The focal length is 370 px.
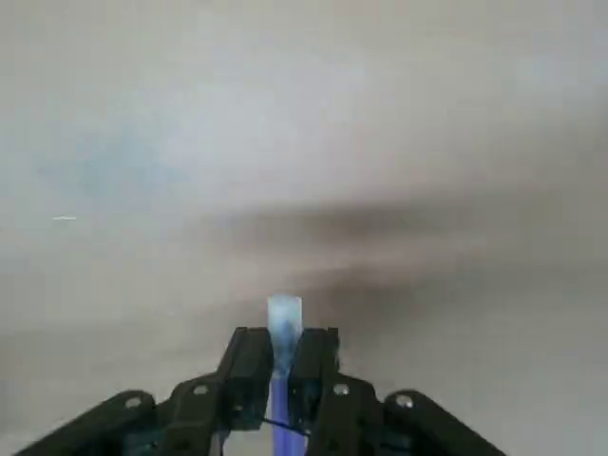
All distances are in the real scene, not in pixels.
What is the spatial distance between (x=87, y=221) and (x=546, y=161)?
0.333 metres

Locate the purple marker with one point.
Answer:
[284, 324]

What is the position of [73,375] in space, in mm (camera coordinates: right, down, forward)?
(-181, 112, 283)

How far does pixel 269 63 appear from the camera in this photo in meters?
0.249

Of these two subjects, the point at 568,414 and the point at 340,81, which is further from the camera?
the point at 568,414

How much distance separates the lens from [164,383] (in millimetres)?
285

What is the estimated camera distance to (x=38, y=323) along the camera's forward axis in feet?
0.907

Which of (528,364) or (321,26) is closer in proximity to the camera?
(321,26)

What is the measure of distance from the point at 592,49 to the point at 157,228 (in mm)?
327

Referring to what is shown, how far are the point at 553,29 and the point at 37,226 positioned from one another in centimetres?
38.7

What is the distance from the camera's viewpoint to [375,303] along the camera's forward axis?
0.276 m

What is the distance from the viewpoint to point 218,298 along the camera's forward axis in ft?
0.901

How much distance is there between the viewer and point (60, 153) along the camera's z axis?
0.258 metres

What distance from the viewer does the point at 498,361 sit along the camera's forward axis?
0.284 m

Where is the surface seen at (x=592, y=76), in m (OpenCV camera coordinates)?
(0.197, -0.107, 0.252)

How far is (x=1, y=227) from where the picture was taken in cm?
26.5

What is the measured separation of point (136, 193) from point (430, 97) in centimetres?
21.8
